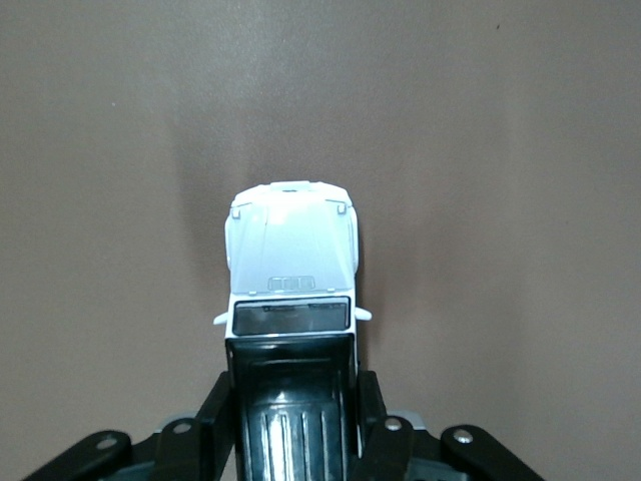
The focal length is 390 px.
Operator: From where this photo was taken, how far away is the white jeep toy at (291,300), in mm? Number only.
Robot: 143
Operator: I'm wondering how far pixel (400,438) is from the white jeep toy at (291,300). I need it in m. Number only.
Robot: 0.059
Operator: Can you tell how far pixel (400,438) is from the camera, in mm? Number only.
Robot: 108
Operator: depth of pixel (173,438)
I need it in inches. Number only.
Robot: 4.4
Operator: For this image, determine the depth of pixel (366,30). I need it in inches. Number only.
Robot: 6.4
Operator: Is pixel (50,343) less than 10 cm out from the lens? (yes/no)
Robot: No.
